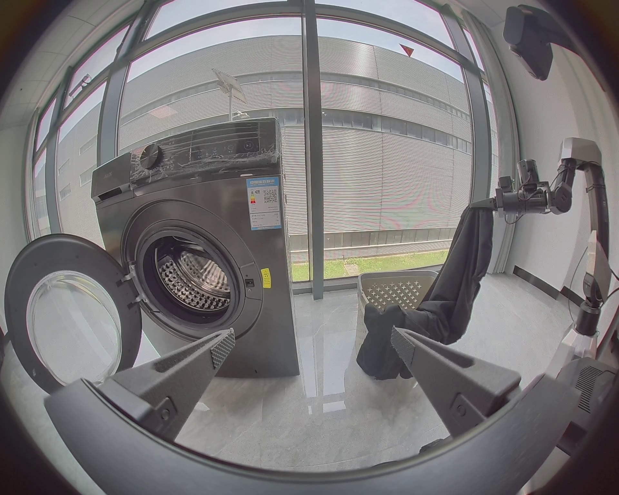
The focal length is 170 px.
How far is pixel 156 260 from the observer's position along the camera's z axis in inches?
16.70

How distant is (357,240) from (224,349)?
109.6cm

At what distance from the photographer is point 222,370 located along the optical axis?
1.660 feet

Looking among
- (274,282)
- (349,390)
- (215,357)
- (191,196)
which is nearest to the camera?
(215,357)

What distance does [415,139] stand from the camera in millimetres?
898

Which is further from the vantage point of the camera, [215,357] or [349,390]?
[349,390]

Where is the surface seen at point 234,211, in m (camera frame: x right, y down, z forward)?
(-0.159, -0.075, 0.335)

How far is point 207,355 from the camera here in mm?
68

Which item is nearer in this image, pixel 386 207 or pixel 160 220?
pixel 160 220

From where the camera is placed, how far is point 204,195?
0.314 m

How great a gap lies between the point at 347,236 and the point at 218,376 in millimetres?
1031

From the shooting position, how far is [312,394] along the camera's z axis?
0.496 metres

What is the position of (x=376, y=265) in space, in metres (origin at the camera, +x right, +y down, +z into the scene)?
(0.502, 0.139, 1.198)

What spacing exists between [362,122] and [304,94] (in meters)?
0.377

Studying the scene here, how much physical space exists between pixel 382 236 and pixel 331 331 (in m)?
0.724

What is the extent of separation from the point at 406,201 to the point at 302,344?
1101 mm

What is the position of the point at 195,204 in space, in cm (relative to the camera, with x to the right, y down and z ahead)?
(-24.9, -9.3, 31.9)

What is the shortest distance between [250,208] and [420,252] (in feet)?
4.448

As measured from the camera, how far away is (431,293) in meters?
0.482

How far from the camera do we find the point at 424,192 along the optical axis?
1.034 m

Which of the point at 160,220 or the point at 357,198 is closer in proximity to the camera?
the point at 160,220

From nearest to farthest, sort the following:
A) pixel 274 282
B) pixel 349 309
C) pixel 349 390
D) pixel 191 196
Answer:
pixel 191 196 → pixel 274 282 → pixel 349 390 → pixel 349 309

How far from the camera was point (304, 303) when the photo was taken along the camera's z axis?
103.4 centimetres
